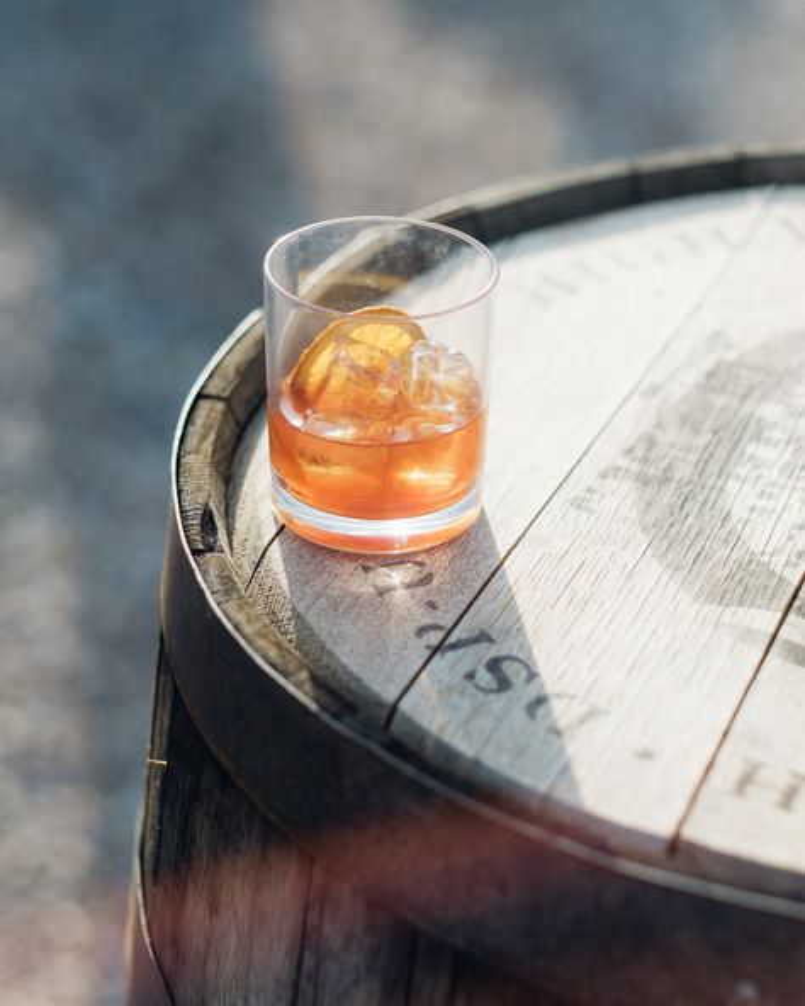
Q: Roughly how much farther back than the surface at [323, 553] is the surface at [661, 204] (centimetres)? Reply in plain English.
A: With the surface at [323, 553] set to zero depth, the surface at [661, 204] sits at 24.2 cm.
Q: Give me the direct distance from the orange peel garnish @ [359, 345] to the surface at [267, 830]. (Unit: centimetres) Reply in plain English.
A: distance from the orange peel garnish @ [359, 345] to the surface at [267, 830] is roughly 15.9 cm
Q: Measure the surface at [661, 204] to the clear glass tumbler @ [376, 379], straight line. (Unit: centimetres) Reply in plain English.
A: The distance separating the surface at [661, 204] and the clear glass tumbler @ [376, 379] is roughly 29.9 cm.
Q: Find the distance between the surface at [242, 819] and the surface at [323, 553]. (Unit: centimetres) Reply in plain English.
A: The surface at [242, 819] and the surface at [323, 553] sit about 9.4 cm from each other.
